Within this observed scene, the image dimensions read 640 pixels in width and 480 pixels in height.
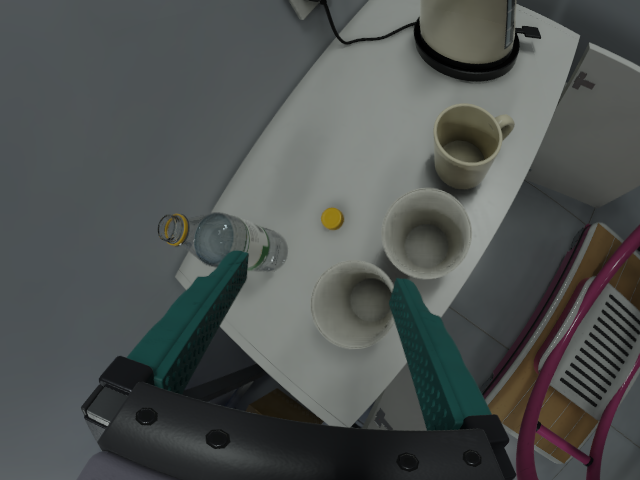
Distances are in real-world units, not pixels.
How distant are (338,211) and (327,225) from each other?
0.025m

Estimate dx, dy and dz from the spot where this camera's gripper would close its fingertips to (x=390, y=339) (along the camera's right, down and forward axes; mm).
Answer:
(93, 111, 220)

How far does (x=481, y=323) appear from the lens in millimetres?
1032

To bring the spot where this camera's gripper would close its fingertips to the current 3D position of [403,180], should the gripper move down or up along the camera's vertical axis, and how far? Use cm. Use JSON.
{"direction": "up", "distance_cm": 10.4}

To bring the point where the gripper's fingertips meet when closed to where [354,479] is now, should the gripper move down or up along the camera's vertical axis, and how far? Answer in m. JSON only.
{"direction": "down", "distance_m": 0.022}

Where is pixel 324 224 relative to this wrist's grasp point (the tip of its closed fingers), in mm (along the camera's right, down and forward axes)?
(6, -43, 261)

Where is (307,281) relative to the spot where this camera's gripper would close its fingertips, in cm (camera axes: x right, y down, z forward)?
(-1.8, 3.8, 27.2)

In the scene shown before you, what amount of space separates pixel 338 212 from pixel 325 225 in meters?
0.026

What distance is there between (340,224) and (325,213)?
0.026m

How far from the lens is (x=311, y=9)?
1.285 feet

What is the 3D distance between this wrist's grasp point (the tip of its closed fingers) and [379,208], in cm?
27.2

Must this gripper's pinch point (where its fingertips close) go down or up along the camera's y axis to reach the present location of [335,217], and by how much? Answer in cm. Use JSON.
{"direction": "up", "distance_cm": 5.3}

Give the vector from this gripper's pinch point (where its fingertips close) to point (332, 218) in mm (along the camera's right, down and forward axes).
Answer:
(17, -51, 259)

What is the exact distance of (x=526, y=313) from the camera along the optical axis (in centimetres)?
97.4

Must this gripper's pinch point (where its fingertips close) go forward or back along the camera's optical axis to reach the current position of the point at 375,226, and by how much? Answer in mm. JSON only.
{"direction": "forward", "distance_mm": 250}

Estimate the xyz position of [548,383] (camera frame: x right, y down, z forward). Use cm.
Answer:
(66.4, 41.7, 65.1)

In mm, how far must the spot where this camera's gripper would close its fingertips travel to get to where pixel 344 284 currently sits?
212

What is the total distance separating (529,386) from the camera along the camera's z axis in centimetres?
77.2

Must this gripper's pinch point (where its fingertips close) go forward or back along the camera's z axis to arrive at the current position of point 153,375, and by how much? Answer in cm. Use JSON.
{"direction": "back", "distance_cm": 9.8}

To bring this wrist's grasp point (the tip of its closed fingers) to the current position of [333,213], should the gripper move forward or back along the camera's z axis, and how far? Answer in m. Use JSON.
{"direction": "forward", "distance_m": 0.259}
